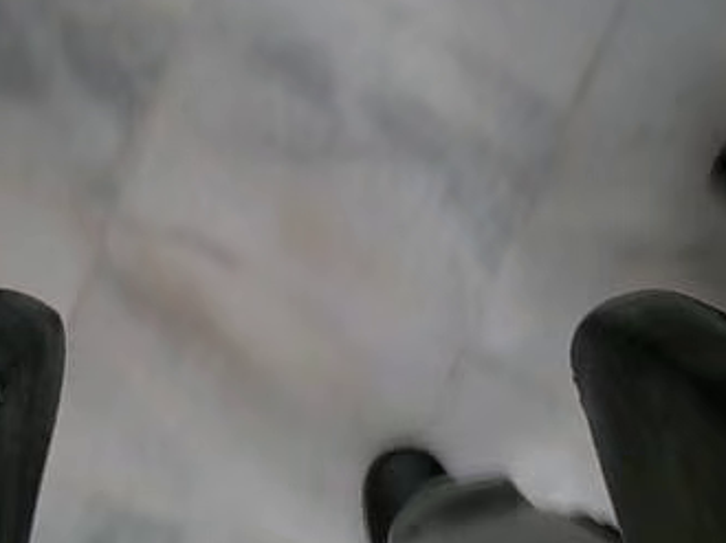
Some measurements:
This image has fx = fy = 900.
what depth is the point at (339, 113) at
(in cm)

That's 65.7 cm.

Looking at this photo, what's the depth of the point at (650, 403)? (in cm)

The point at (650, 403) sits about 8.9 cm away.

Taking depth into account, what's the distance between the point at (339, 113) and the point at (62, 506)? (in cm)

approx 35.5 cm

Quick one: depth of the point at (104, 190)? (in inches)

Somewhere near 25.6 in.

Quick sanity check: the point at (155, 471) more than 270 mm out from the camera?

Yes

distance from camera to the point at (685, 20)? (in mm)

It's roughly 667 mm from the lens.

